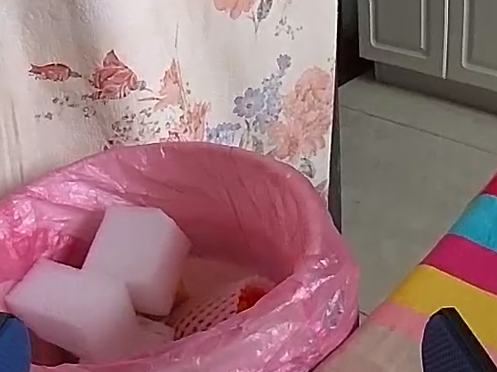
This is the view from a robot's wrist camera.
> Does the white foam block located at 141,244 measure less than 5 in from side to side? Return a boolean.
True
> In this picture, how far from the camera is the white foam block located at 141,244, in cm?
40.3 cm, roughly.
